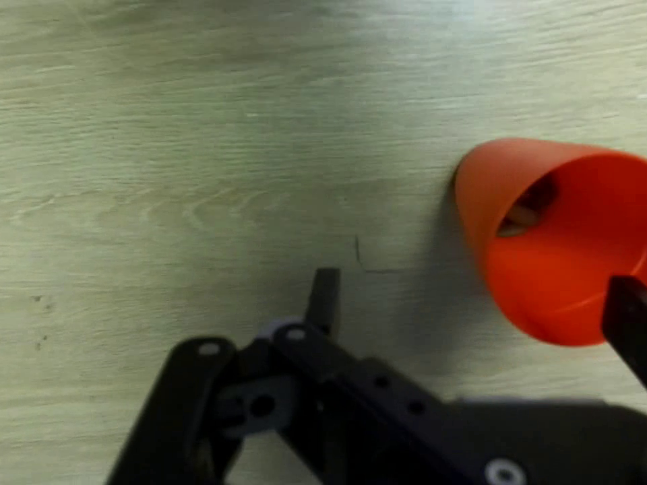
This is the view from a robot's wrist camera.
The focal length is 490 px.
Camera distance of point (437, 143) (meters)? 0.299 m.
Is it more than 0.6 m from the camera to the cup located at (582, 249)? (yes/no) No
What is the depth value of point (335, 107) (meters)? Looks like 0.296 m.
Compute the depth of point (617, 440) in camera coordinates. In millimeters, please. It's about 83 mm away.
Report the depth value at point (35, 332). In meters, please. I'd estimate 0.358 m.
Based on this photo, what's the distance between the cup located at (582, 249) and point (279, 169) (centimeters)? Around 18.0 cm, point to point.
